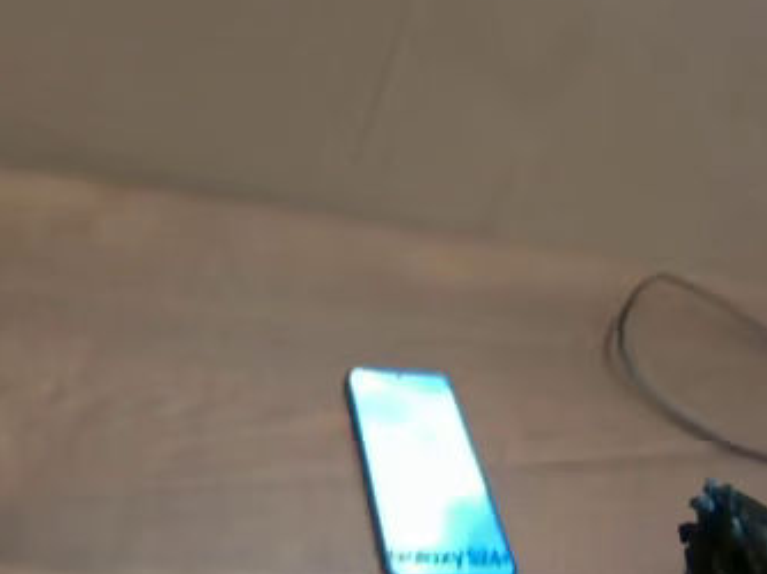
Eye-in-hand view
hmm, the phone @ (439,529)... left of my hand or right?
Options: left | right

right

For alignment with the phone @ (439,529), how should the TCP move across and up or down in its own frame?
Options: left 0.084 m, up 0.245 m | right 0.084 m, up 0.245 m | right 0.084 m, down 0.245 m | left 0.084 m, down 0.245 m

right 0.084 m, down 0.245 m

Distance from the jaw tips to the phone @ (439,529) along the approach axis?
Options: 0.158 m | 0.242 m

0.242 m

